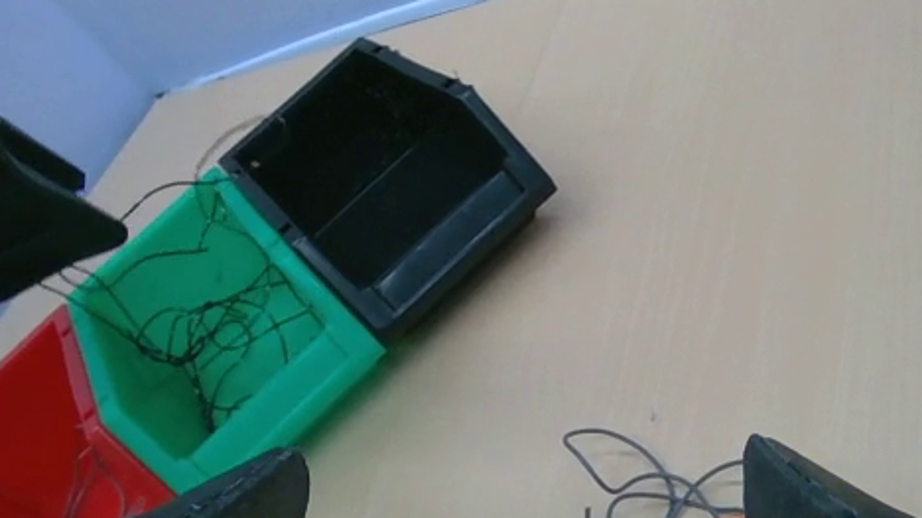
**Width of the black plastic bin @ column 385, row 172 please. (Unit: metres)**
Roughly 0.122 metres

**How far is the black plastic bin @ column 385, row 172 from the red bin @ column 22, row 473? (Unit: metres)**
Roughly 0.291 metres

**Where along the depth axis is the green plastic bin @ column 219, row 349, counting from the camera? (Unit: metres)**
Roughly 0.492 metres

